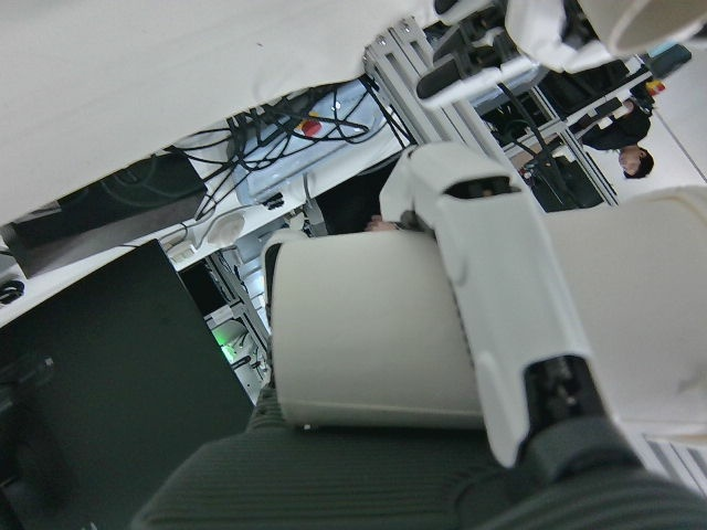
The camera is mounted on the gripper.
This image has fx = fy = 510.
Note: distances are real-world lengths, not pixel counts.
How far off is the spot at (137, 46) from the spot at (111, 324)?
About 352 mm.

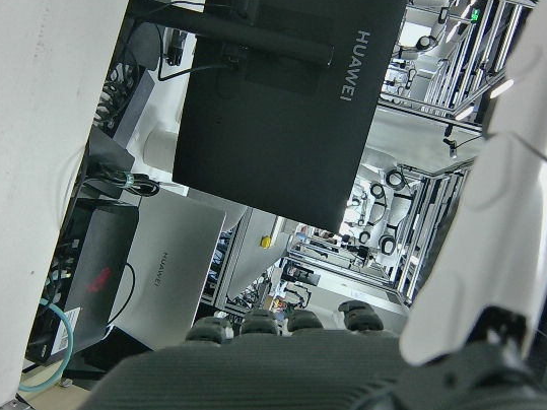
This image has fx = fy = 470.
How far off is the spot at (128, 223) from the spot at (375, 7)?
About 550 mm.

